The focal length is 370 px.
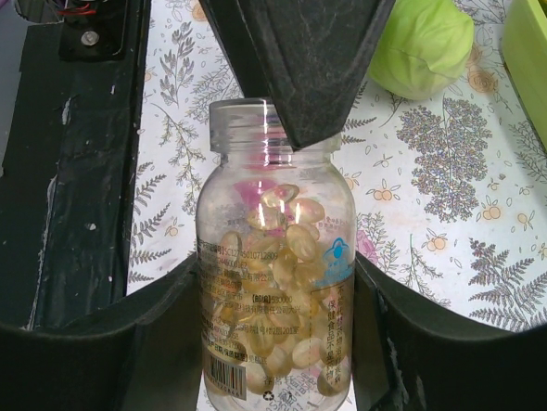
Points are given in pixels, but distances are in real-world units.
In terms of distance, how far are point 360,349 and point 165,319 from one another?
0.197 feet

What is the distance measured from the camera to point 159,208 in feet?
1.089

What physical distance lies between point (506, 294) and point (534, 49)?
208 millimetres

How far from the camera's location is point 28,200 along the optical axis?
34.0 centimetres

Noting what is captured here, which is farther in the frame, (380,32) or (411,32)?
(411,32)

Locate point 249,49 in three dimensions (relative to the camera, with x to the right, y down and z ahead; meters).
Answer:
(-0.009, -0.056, 0.131)

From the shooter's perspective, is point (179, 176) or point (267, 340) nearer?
point (267, 340)

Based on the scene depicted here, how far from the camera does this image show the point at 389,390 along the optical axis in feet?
0.264

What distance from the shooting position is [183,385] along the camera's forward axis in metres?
0.099

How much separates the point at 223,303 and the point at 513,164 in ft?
1.104

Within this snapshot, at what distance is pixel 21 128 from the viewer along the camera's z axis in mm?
369

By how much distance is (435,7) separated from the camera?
27.9 centimetres

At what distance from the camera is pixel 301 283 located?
9.7 cm

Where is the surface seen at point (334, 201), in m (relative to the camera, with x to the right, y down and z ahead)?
(0.017, -0.001, 0.102)

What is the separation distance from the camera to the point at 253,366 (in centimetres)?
9.8

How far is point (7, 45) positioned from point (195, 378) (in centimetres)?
46.1

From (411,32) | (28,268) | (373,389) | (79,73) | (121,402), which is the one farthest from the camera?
(79,73)
